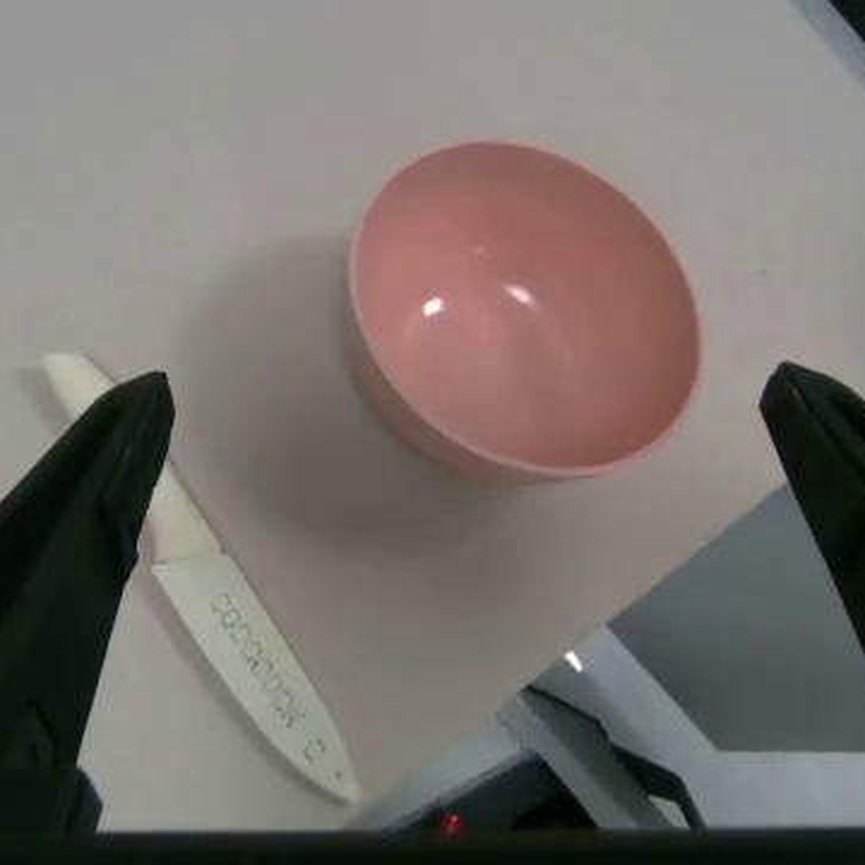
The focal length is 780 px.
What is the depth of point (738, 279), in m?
0.469
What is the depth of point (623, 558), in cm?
37.2
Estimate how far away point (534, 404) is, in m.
0.375
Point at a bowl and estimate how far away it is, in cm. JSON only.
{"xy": [522, 303], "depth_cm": 38.4}
